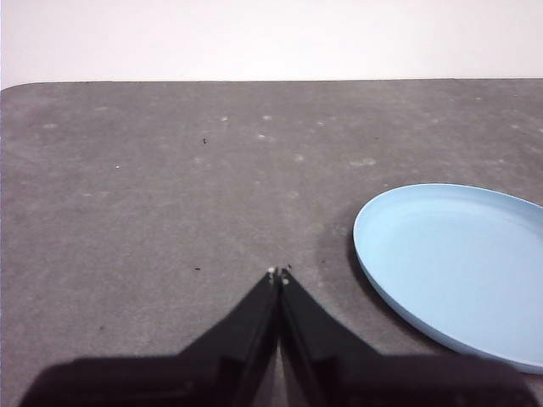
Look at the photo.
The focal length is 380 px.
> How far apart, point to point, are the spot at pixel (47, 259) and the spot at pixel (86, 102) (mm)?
376mm
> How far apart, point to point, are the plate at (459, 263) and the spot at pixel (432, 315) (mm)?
68mm
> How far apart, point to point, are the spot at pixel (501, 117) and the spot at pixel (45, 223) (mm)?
636mm
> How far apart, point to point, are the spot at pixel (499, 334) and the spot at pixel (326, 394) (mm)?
241mm
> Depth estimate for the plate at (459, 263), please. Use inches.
12.3in
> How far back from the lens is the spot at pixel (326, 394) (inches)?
2.5in
